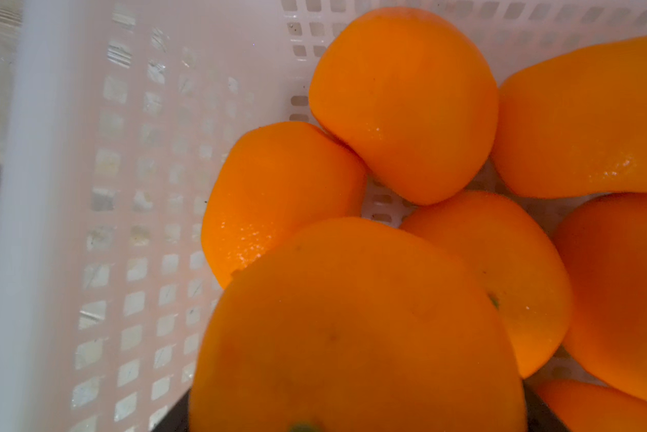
<question>Is the small round bright-orange fruit at pixel [479, 225] found on the right side of the jaws from the camera's view? Answer yes or no.</question>
<answer>Yes.</answer>
<question>you're the gripper. is the orange at pixel [359, 402] less than 1.8 cm from your fingertips? Answer yes or no.</question>
<answer>No.</answer>
<question>How far ahead of your fingertips is the small round bright-orange fruit at pixel [479, 225], counting only the way the gripper faces? [cm]</question>
<answer>Approx. 4.7 cm.</answer>
<question>in gripper-cam coordinates, is the small round bright-orange fruit at pixel [479, 225] an up move or a down move?</question>
<answer>Up.</answer>
